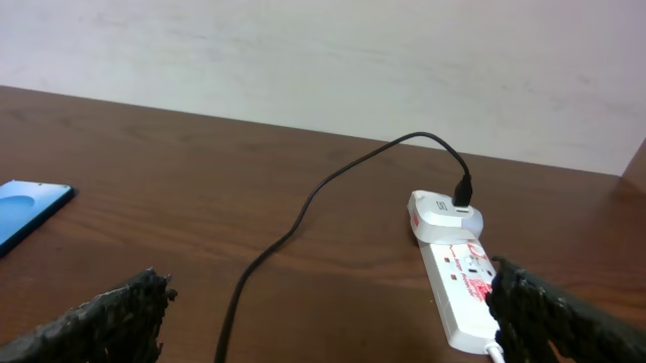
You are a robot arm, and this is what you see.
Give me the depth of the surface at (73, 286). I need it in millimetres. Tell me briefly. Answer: The z-distance from the camera to the surface at (73, 286) is 276 mm.
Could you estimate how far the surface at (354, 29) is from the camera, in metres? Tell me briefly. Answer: Along the camera's viewing axis, the surface at (354, 29) is 0.534 m out.
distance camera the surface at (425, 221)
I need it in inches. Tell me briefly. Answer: In this image, the depth of the surface at (425, 221) is roughly 13.2 in.
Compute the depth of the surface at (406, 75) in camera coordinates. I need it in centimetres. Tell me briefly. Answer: The surface at (406, 75) lies at roughly 56.4 cm from the camera.
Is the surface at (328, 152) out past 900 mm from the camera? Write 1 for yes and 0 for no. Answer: 0
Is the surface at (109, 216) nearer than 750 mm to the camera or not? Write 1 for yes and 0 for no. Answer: 1
